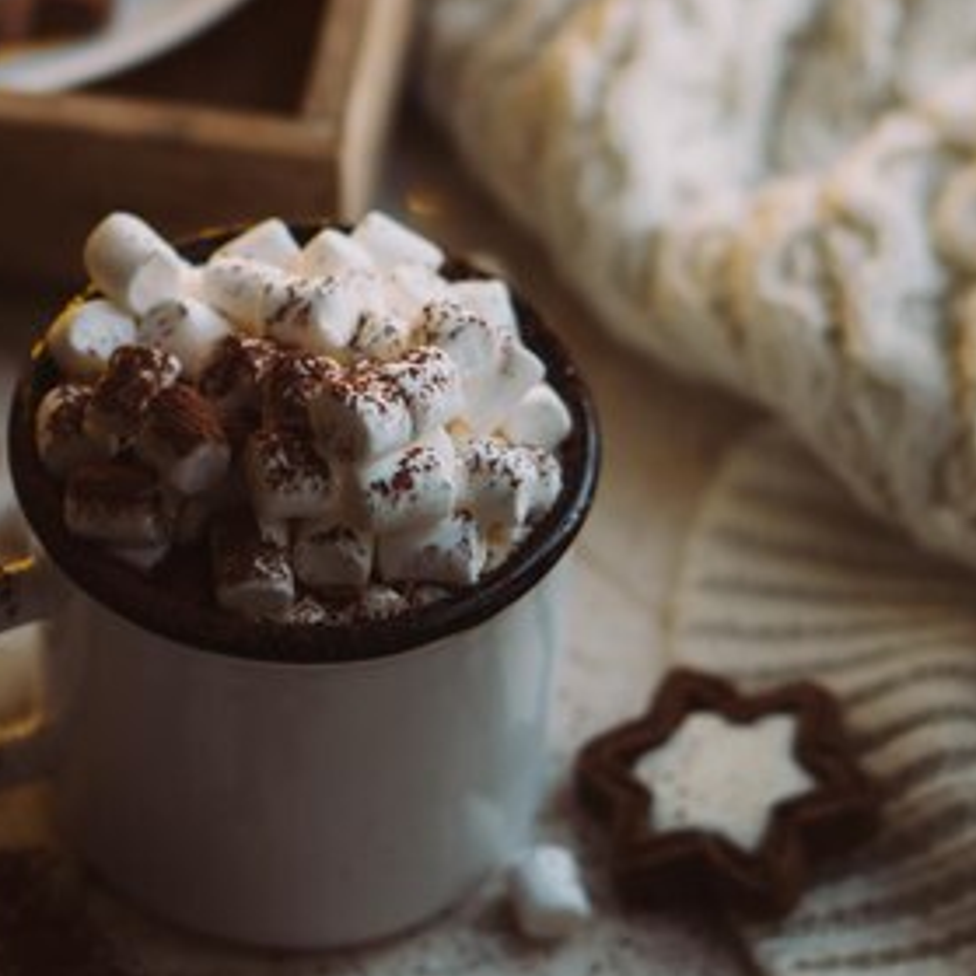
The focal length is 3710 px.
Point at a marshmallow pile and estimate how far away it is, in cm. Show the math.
Location: (302, 414)
Opposite edges: (57, 365), (554, 463)
Size in pixels = sqrt((554 - 57)**2 + (463 - 365)**2) = 507 px
True size ~ 7.5 cm
Distance = focal length * true size / size in pixels = 3710 * 7.5 / 507 = 54.9 cm
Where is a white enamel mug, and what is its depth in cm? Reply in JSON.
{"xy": [253, 722], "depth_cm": 56.9}
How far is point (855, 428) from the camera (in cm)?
65.5
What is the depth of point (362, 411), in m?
0.538
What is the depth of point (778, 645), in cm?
66.5
